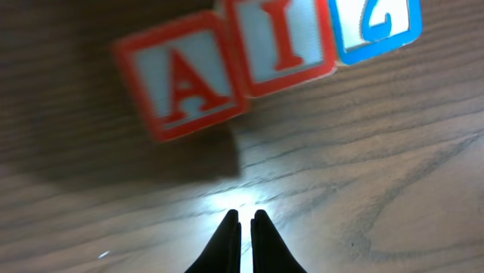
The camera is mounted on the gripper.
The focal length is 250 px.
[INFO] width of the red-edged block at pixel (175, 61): 2.9 centimeters.
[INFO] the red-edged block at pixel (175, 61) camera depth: 6.8 centimeters.
